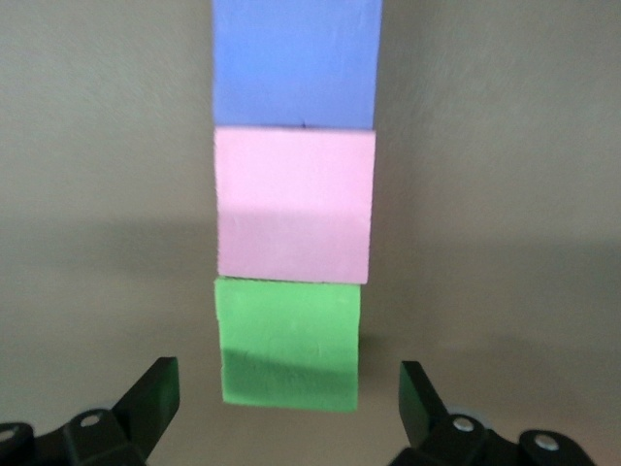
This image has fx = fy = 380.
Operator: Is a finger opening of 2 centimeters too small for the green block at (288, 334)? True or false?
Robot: true
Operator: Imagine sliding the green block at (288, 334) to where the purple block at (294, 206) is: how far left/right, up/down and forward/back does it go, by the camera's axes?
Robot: 0.3 centimeters to the right, 5.1 centimeters up and 1.2 centimeters back
